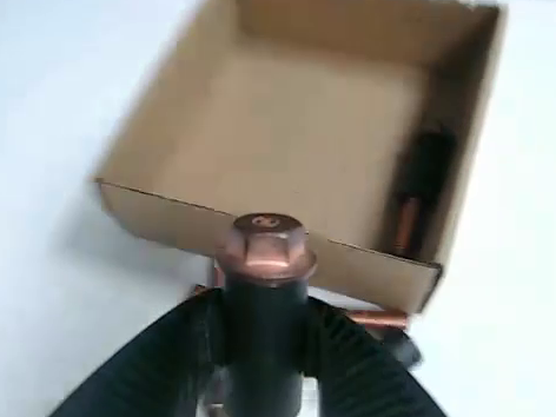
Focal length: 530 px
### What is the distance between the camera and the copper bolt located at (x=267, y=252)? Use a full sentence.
From the viewpoint of this photo, the copper bolt located at (x=267, y=252) is 120 millimeters away.

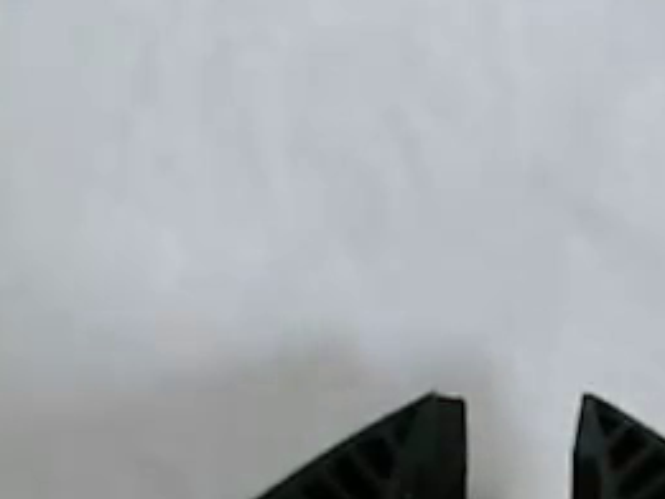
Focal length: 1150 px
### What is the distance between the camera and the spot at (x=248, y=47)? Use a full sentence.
From the viewpoint of this photo, the spot at (x=248, y=47) is 152 millimeters away.

